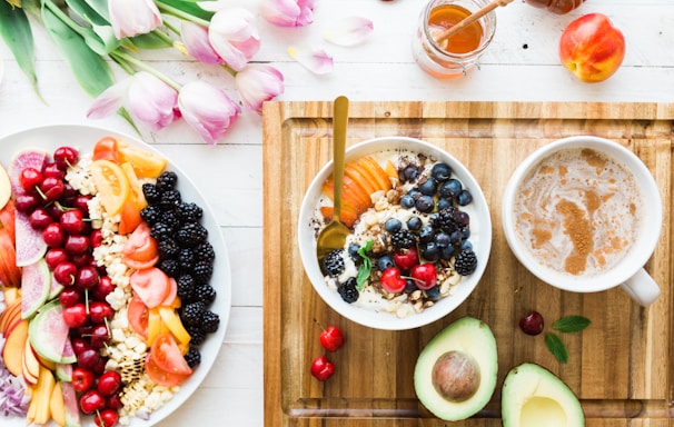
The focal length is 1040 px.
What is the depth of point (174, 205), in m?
0.966
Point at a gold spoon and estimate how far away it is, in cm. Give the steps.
Position in the image: (338, 154)
Opposite edges: (320, 261), (343, 97)
Size in the image = sqrt((343 - 320)**2 + (261 - 97)**2) = 166 px
Real size ~ 14.0 cm
Depth = focal length * real size / size in the image = 1040 * 14.0 / 166 = 87.7 cm
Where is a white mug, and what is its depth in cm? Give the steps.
Position in the image: (635, 249)
Opposite edges: (524, 160), (657, 289)
Size in the image = sqrt((657 - 524)**2 + (289 - 160)**2) = 185 px
Real size ~ 15.5 cm
Depth = focal length * real size / size in the image = 1040 * 15.5 / 185 = 87.1 cm
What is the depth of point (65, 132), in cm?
97.9
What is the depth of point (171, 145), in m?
1.010
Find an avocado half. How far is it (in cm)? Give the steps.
Position in the image: (457, 370)
Opposite edges: (438, 417), (477, 319)
Size in the image = sqrt((477 - 438)**2 + (417 - 319)**2) = 105 px
Real size ~ 8.7 cm
Depth = focal length * real size / size in the image = 1040 * 8.7 / 105 = 86.2 cm
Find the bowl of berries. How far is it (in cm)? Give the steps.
Position in the image: (398, 235)
Opposite edges: (358, 321), (436, 146)
Size in the image = sqrt((436 - 358)**2 + (321 - 146)**2) = 192 px
Real size ~ 16.2 cm
Depth = focal length * real size / size in the image = 1040 * 16.2 / 192 = 87.8 cm
